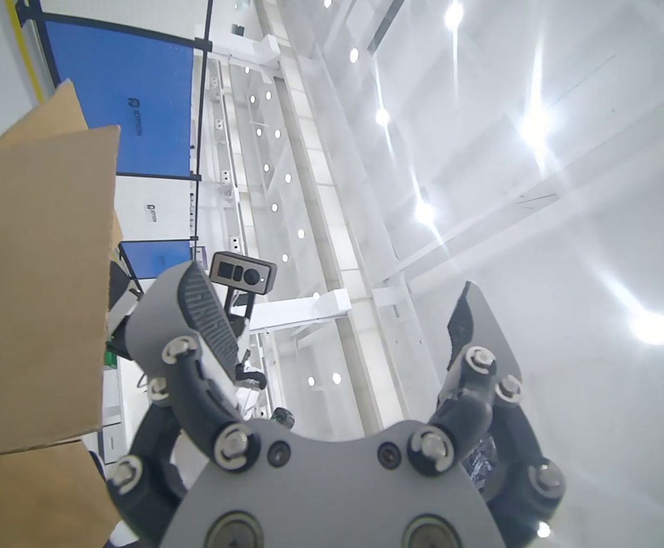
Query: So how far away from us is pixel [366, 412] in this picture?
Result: 5818 mm.
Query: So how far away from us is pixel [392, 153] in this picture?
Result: 5173 mm.
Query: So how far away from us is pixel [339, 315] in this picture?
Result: 6065 mm.
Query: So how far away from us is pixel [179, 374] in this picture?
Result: 69 mm.
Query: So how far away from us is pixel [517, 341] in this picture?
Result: 3717 mm.
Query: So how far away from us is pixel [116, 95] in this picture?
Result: 1945 mm.
